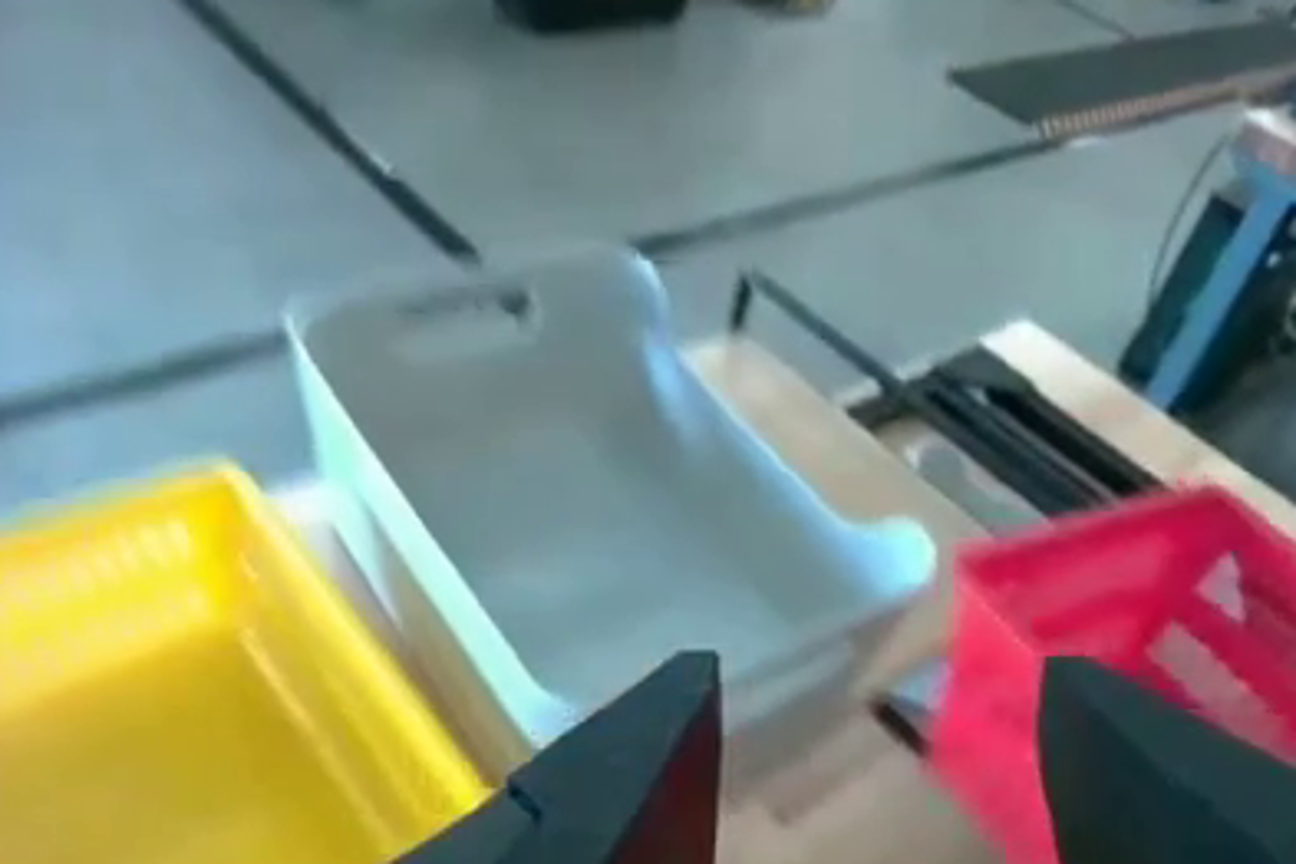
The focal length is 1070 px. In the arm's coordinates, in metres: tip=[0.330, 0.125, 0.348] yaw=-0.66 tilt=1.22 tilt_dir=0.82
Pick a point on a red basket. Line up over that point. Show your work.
Red basket: at (1159, 588)
Where the gripper would land: below the image
Error right in the image ≈ 0.107 m
Error up in the image ≈ 0.130 m
Image right, in the arm's axes = (cos(yaw), sin(yaw)) = (cos(-0.66), sin(-0.66)) = (0.790, -0.613)
Image up, in the arm's axes = (-sin(yaw), cos(yaw)) = (0.613, 0.790)
Move = error right · image right + error up · image up = 0.107 · (0.790, -0.613) + 0.130 · (0.613, 0.790) = (0.164, 0.037) m
Target = tip + move = (0.330, 0.125) + (0.164, 0.037) = (0.494, 0.162) m
Length of the move = √(0.164² + 0.037²) = 0.168 m
Lined up already (within 0.02 m)? 0.168 ≥ 0.02, so no
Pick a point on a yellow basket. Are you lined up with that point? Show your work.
Yellow basket: at (110, 720)
Where the gripper would land: below the image
Error right in the image ≈ -0.171 m
Error up in the image ≈ 0.128 m
Image right, in the arm's axes = (cos(yaw), sin(yaw)) = (cos(-0.66), sin(-0.66)) = (0.790, -0.613)
Image up, in the arm's axes = (-sin(yaw), cos(yaw)) = (0.613, 0.790)
Move = error right · image right + error up · image up = -0.171 · (0.790, -0.613) + 0.128 · (0.613, 0.790) = (-0.057, 0.206) m
Target = tip + move = (0.330, 0.125) + (-0.057, 0.206) = (0.273, 0.331) m
Length of the move = √((-0.057)² + 0.206²) = 0.214 m
Lined up (within 0.02 m)? 0.214 ≥ 0.02, so no
